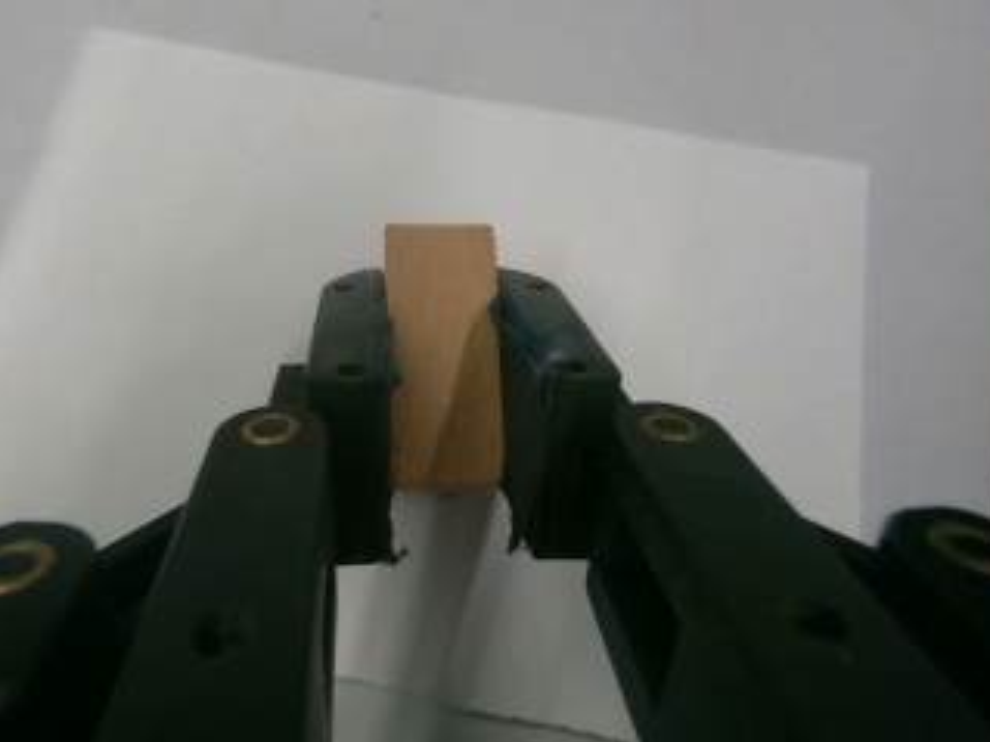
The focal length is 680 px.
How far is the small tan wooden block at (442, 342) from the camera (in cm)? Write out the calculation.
Actual size ≈ 3.9 cm
Edge pixels: (439, 229), (448, 487)
Apparent size = √((448 - 439)² + (487 - 229)²) = 258 px
Depth = focal length · actual size / apparent size = 680 · 3.9 / 258 = 10.3 cm
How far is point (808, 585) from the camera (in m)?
0.056
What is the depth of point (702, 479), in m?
0.069
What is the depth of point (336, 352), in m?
0.086
